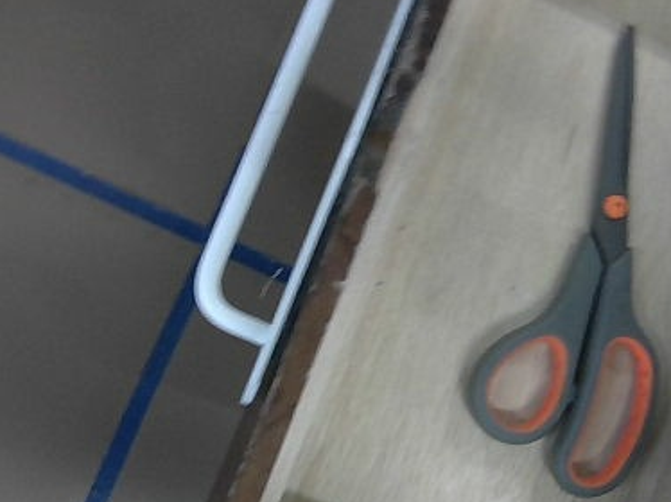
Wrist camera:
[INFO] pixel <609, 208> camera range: 13.5 in.
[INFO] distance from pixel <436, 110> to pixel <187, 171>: 6.0 in.
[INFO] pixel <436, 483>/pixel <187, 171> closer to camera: Pixel <436, 483>.
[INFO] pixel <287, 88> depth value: 11.7 in.
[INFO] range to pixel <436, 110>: 13.4 in.
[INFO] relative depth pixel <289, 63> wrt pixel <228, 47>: -5.7 in.
